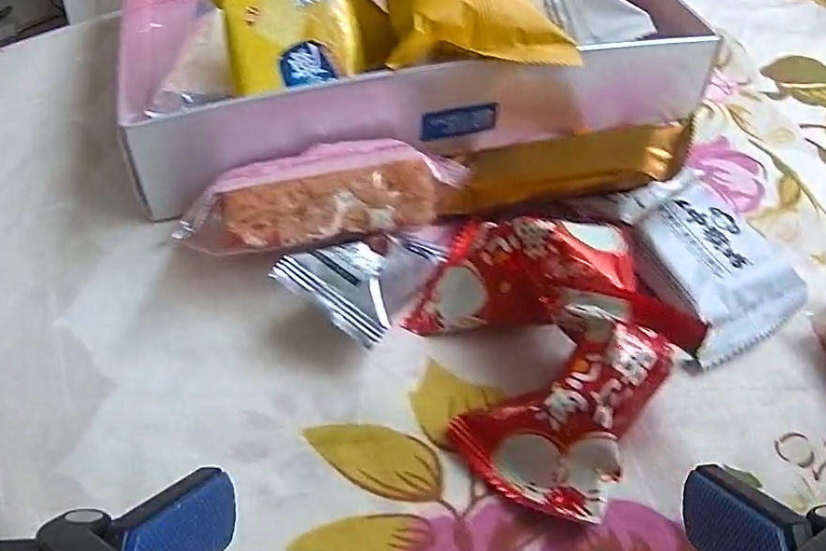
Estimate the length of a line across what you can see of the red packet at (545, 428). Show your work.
True size ≈ 5.7 cm
Opposite edges: (512, 500), (598, 315)
Apparent size = √((598 - 512)² + (500 - 315)²) = 204 px
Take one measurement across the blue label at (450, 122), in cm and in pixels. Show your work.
True size ≈ 3.1 cm
Opposite edges: (421, 127), (497, 115)
Apparent size = √((497 - 421)² + (127 - 115)²) = 77 px
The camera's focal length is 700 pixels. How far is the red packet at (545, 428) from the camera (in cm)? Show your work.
Distance from the camera = focal length · true size / apparent size = 700 · 5.7 / 204 = 19.6 cm
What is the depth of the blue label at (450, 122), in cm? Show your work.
Distance from the camera = focal length · true size / apparent size = 700 · 3.1 / 77 = 28.2 cm
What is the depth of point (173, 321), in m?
0.222
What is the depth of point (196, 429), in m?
0.198
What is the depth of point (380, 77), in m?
0.235
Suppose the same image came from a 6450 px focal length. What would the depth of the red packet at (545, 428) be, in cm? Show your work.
Distance from the camera = focal length · true size / apparent size = 6450 · 5.7 / 204 = 180.2 cm
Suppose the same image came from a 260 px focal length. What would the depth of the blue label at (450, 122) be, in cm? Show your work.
Distance from the camera = focal length · true size / apparent size = 260 · 3.1 / 77 = 10.5 cm
